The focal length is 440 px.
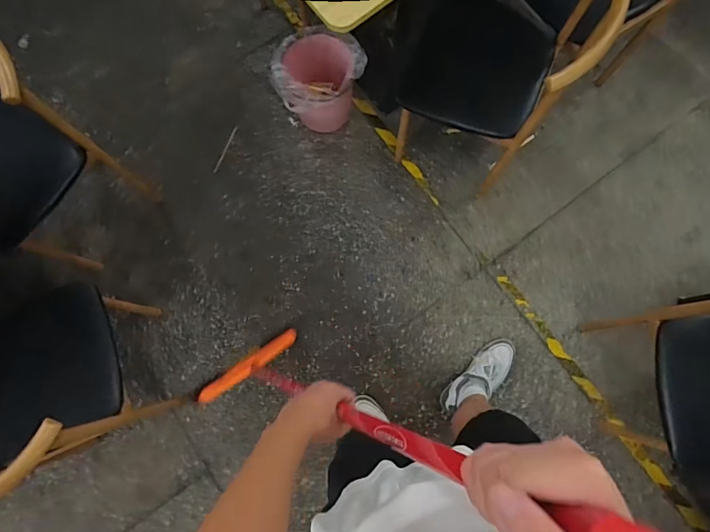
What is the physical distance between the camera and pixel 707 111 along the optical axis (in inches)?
60.13

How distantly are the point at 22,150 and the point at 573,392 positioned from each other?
1708mm

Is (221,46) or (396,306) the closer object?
(396,306)

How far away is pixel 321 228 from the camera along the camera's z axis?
1.435 metres

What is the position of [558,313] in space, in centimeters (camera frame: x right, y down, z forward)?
(63.6, 14.7, 136.6)

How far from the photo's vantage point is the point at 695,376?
1.202 metres

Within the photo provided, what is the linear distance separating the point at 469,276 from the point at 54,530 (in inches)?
55.80

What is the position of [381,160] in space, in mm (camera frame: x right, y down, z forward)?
(91, -357, 1479)

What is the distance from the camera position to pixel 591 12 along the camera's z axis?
1.086 metres

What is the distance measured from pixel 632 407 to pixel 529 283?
47.2cm

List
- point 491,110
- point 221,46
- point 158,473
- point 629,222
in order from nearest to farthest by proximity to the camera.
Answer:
point 491,110, point 158,473, point 629,222, point 221,46

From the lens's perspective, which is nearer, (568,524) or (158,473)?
(568,524)

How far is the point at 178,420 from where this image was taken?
1.289 metres

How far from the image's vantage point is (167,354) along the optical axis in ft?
4.409

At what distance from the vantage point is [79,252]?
4.702 feet

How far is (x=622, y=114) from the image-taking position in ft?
5.116

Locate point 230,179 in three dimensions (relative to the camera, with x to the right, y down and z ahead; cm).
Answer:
(-41.3, -28.7, 145.3)

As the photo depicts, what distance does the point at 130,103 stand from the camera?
158.2 cm

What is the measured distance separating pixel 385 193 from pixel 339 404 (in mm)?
979

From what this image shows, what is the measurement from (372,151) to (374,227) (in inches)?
10.58

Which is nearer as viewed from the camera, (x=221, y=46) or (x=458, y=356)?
(x=458, y=356)

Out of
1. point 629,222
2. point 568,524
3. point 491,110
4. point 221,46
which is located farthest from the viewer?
point 221,46

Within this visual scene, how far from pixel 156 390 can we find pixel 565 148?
1.535 metres
